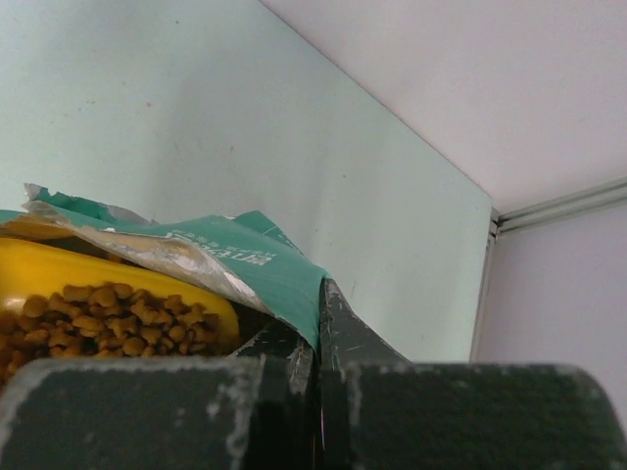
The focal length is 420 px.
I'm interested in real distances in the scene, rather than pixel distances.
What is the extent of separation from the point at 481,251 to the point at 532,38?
14.12 inches

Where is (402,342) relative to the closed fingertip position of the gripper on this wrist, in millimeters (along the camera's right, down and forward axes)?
(126, 136, 452)

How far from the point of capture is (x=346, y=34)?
612mm

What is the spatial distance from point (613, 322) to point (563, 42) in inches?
15.48

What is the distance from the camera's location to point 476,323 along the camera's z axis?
2.362 feet

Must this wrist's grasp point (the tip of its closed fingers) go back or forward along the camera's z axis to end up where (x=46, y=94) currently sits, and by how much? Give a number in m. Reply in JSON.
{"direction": "forward", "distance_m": 0.273}

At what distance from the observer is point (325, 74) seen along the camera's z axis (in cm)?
64.0

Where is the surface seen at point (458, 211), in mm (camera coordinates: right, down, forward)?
(259, -42, 744)

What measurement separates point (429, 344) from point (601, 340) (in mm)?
242

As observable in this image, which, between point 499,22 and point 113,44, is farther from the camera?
point 499,22

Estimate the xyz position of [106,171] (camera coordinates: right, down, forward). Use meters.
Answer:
(-0.214, -0.065, 0.437)

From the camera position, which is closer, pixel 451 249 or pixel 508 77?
pixel 508 77

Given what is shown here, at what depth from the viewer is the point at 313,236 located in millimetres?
561

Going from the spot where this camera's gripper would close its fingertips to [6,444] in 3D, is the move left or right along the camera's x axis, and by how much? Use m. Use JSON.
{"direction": "left", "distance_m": 0.025}

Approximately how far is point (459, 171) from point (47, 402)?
2.635 feet

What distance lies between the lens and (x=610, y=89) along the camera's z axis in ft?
1.816

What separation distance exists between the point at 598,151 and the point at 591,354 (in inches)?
12.16

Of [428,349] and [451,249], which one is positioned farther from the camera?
[451,249]

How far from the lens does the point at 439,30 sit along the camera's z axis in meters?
0.562

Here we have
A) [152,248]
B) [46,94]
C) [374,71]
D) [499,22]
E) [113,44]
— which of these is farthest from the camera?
[374,71]

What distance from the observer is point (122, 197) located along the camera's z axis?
0.439m

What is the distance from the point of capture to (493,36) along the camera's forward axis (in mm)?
546

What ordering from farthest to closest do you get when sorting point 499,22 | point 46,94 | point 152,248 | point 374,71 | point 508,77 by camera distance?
1. point 374,71
2. point 508,77
3. point 499,22
4. point 46,94
5. point 152,248

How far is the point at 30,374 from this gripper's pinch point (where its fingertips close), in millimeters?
117

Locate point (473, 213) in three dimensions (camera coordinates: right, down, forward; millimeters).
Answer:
(294, -38, 766)

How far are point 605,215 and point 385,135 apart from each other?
388 millimetres

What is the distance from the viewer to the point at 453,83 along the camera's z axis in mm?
625
